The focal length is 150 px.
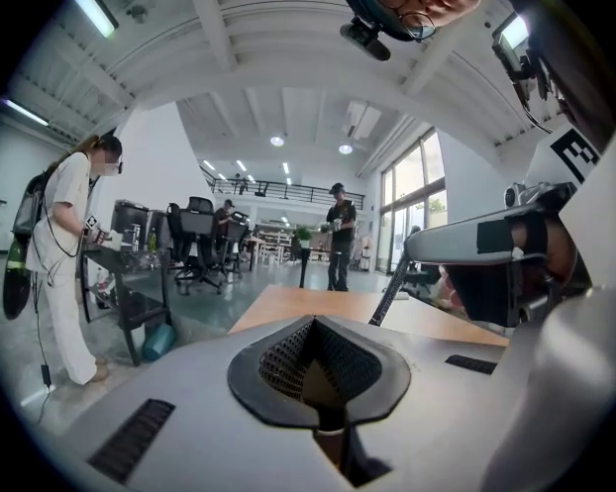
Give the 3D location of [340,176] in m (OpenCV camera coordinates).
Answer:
(1.380, -2.982, 5.997)

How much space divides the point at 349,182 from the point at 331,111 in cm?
291.3

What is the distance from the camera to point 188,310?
115.4 centimetres

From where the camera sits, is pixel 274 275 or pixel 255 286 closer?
pixel 255 286

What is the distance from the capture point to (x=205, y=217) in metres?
1.462

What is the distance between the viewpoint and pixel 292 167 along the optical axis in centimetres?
598.7

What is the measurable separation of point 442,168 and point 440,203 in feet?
2.862

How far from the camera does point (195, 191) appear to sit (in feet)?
11.092

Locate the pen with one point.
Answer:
(391, 287)

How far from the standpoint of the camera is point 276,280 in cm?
279.4

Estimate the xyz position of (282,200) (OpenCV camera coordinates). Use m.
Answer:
(-1.015, -1.830, 5.810)

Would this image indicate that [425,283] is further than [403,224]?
No

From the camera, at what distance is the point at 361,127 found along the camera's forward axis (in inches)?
154.99

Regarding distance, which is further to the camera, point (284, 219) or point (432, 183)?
point (284, 219)

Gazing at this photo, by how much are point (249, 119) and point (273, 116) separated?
105.1 centimetres

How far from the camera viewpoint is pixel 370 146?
4907 millimetres

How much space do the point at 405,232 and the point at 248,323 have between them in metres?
4.925

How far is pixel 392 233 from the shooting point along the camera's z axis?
478.4cm
